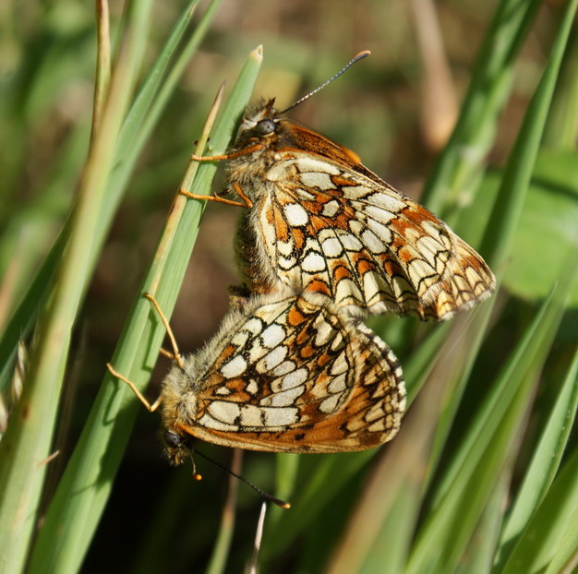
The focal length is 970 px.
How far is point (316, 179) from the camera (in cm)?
8.7
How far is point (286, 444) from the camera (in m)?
0.077
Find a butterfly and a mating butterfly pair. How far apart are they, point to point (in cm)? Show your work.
Butterfly: at (341, 227), depth ≈ 8.9 cm
Mating butterfly pair: at (315, 299), depth ≈ 8.4 cm
Difference across the image ≈ 0.7 cm
Depth difference = 8.9 − 8.4 = 0.5 cm
Straight-line distance = √(difference across the image² + depth difference²) = √(0.7² + 0.5²) = 0.9 cm
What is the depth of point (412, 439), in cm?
5.2
